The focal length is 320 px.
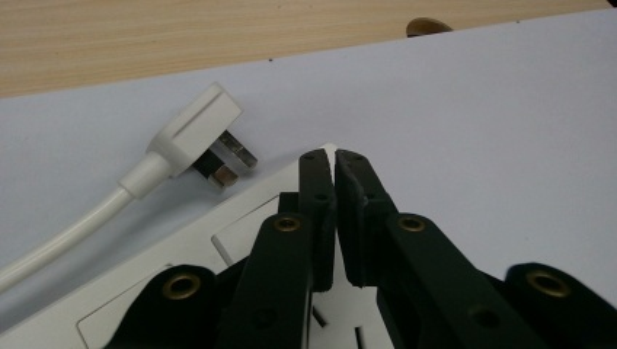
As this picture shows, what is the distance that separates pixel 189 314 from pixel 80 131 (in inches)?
5.04

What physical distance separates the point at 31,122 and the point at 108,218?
7.0 centimetres

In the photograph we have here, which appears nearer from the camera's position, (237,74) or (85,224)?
(85,224)

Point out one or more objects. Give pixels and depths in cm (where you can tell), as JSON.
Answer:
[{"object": "strip", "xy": [220, 242], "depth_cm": 10.8}, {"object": "cord", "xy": [64, 237]}]

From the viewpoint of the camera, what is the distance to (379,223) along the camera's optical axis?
0.079m

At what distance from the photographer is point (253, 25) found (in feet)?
0.718

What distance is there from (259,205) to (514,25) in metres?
0.250

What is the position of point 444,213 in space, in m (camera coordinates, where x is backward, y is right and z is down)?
(-0.157, 0.067, 0.019)

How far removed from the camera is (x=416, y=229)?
0.073 metres

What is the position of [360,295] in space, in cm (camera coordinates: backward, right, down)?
(-11.0, 1.8, 4.2)

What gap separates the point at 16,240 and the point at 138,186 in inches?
2.10

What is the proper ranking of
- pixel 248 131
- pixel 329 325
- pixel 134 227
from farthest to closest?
pixel 248 131 > pixel 134 227 > pixel 329 325

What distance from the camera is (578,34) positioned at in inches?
10.00

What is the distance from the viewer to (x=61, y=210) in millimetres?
126

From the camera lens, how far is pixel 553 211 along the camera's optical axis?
17.1 cm

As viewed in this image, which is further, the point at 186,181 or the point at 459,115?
the point at 459,115

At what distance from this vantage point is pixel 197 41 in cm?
20.3

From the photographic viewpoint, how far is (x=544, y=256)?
0.158 m
